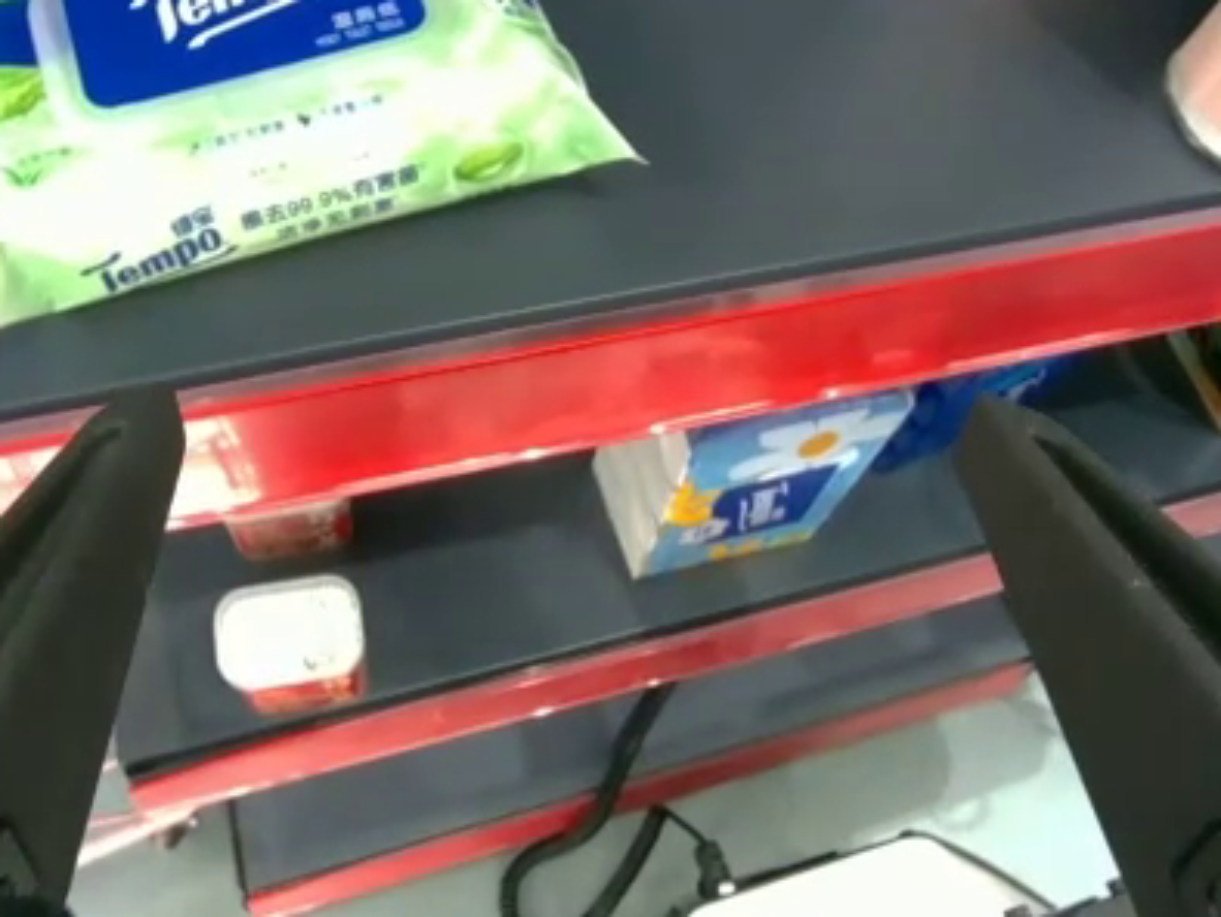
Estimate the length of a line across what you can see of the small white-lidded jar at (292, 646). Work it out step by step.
True size ≈ 8.6 cm
Edges: (216, 657), (364, 636)
Size in pixels = √((364 − 216)² + (657 − 636)²) = 149 px
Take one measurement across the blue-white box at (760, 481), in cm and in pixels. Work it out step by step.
True size ≈ 17.4 cm
Edges: (611, 514), (871, 458)
Size in pixels = √((871 − 611)² + (514 − 458)²) = 266 px
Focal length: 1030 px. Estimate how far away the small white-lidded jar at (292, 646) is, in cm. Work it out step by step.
Distance from the camera = focal length × true size ÷ size in pixels = 1030 × 8.6 ÷ 149 = 59.4 cm
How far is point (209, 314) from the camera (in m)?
0.302
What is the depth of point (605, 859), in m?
1.131
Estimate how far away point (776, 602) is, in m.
0.724
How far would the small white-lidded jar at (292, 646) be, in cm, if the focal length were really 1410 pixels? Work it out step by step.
Distance from the camera = focal length × true size ÷ size in pixels = 1410 × 8.6 ÷ 149 = 81.4 cm
